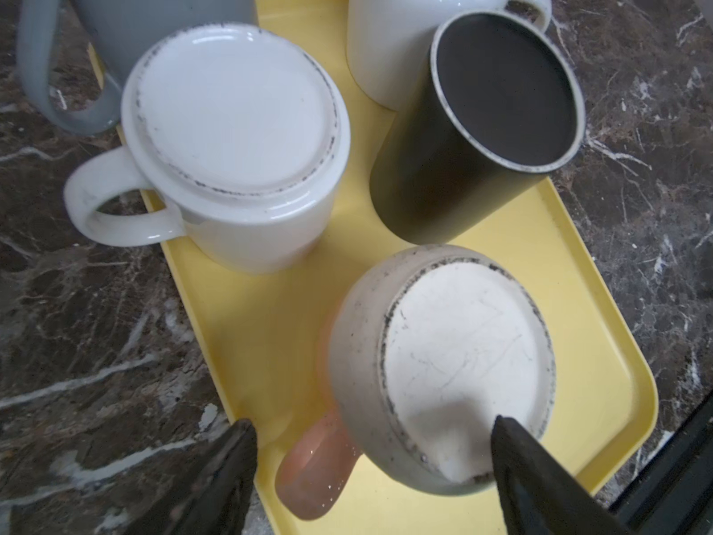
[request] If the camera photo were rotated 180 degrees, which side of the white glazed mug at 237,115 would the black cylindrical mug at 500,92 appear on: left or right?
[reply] left
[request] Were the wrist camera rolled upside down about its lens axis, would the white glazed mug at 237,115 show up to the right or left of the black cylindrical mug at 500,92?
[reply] right
